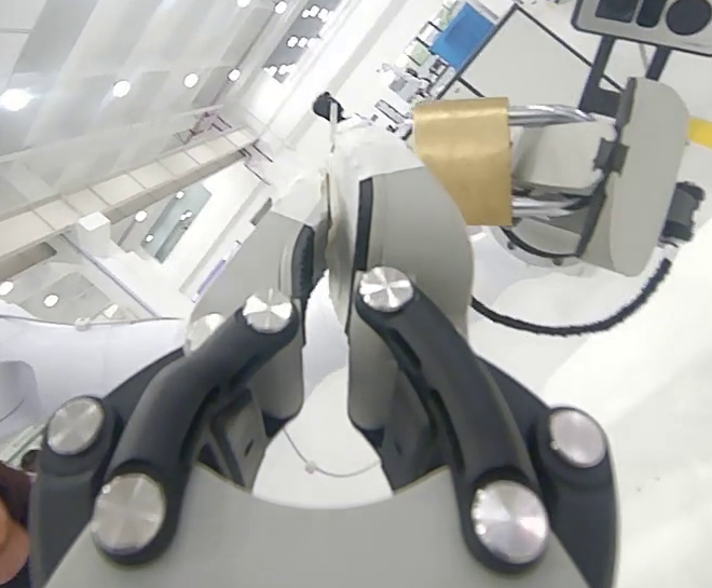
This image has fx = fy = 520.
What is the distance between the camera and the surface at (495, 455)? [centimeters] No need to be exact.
7
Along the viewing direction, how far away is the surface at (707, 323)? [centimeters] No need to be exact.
49
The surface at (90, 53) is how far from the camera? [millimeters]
3974
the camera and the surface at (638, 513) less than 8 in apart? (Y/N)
N
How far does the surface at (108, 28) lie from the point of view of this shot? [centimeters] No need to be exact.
393
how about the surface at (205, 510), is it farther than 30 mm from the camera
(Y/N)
Y
